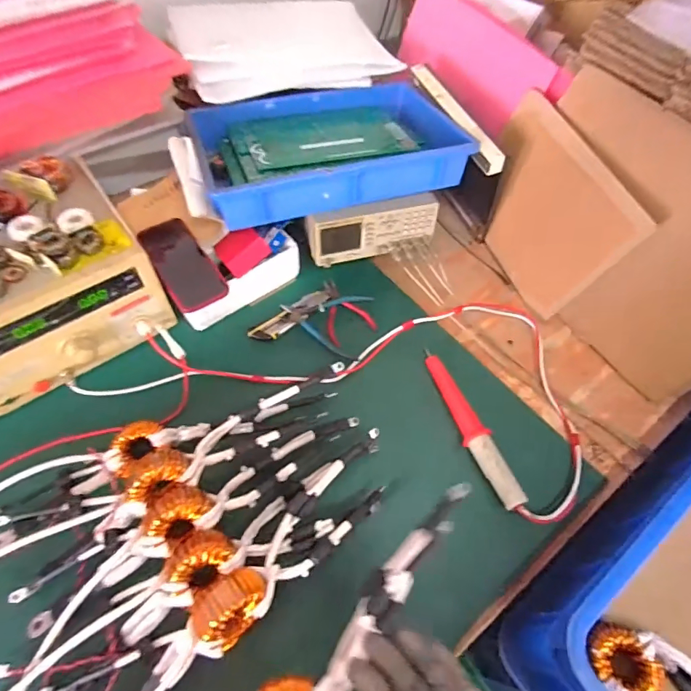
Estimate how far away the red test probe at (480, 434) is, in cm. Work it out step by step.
Edges: (424, 359), (521, 507)
Actual size ≈ 25.4 cm
Size in the image = √((521 − 424)² + (507 − 359)²) = 177 px
Focal length ≈ 430 px
Distance from the camera = focal length × actual size / size in the image = 430 × 25.4 / 177 = 61.7 cm
